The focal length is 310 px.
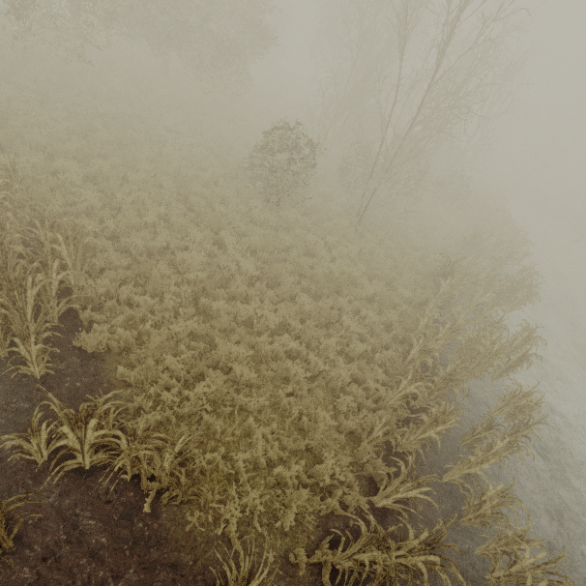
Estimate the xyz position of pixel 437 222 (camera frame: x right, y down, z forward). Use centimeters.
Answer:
(905, -439, 1917)

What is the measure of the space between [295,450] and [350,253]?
26.0 ft

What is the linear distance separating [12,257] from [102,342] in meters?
2.16

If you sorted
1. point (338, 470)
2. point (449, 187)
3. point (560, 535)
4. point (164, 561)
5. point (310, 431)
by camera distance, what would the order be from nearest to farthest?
point (164, 561), point (338, 470), point (310, 431), point (560, 535), point (449, 187)

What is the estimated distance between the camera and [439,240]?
16627 mm

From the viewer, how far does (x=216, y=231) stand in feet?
33.4

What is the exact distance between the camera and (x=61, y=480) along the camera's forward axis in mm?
4509

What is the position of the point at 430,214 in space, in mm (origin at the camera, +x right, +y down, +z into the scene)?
(8798, -5039, 19556)

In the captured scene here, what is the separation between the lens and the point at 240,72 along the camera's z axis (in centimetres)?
1853

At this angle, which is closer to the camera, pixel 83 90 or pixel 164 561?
pixel 164 561

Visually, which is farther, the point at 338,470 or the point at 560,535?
the point at 560,535

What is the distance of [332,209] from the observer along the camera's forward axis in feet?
45.8

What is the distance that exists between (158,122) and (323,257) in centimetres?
1048

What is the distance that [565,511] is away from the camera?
735cm

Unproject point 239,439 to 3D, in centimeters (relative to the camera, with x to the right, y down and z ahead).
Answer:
(-99, 271, 577)

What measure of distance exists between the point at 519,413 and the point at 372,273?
616 cm

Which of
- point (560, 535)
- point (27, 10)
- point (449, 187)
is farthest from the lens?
point (449, 187)

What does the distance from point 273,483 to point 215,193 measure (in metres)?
9.86

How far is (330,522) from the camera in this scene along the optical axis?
17.5 ft

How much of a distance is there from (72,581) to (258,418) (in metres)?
3.26

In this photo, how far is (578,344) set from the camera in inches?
582

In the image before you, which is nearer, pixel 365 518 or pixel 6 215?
pixel 365 518

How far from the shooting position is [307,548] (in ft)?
16.2
